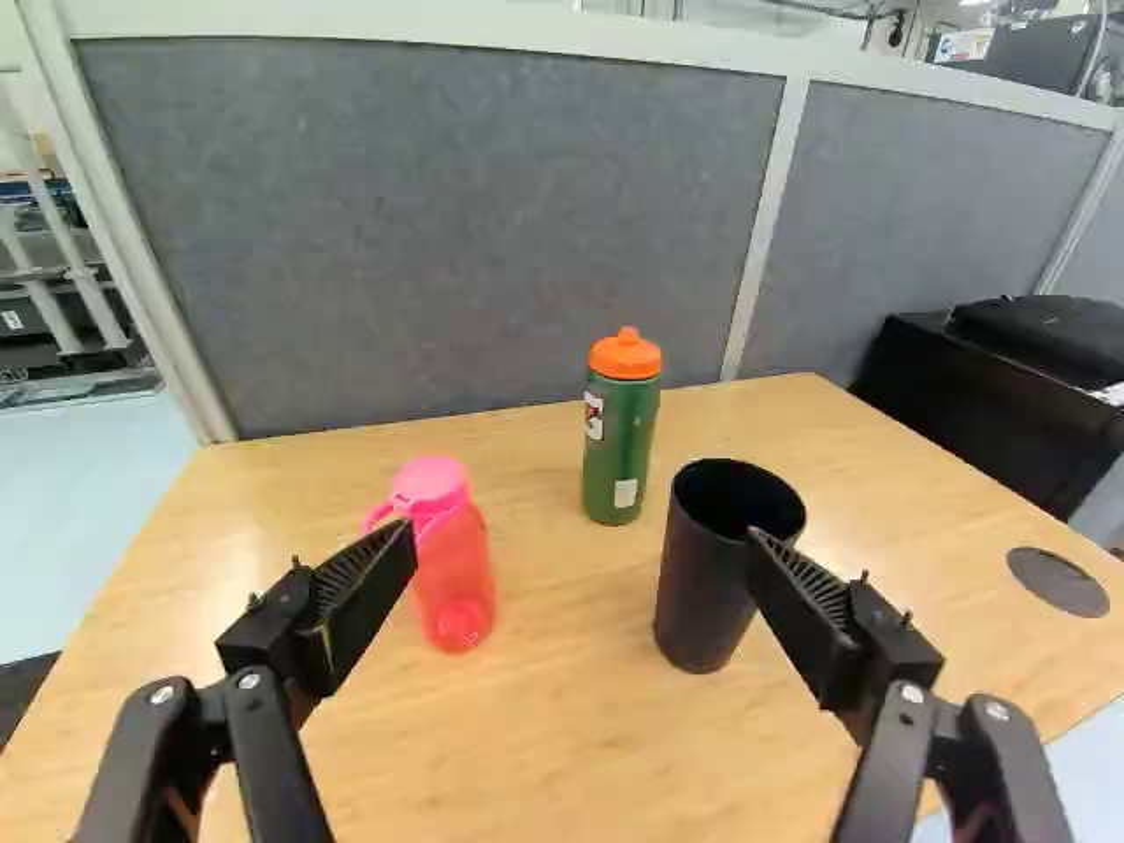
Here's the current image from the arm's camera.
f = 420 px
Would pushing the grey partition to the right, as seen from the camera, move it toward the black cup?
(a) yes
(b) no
a

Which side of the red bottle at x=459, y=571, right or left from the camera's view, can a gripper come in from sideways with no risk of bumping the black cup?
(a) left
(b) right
a

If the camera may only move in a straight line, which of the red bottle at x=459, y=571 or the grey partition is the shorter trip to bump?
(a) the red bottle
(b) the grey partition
a

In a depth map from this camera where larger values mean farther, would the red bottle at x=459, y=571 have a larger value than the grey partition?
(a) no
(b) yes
a

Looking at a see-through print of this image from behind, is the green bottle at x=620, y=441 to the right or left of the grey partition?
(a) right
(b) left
b

